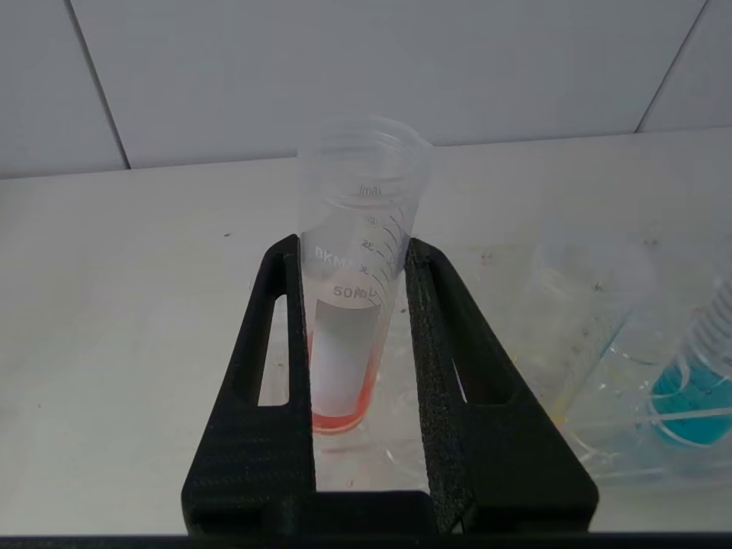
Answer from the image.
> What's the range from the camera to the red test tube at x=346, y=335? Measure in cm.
13.2 cm.
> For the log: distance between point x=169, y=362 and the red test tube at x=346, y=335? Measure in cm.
Roughly 16.9 cm in a straight line.
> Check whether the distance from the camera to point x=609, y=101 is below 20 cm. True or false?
False.
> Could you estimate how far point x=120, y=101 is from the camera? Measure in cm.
Estimated at 31.9 cm.
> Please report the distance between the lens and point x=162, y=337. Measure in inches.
10.7 in or so.
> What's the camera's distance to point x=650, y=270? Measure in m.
Close to 0.331 m.
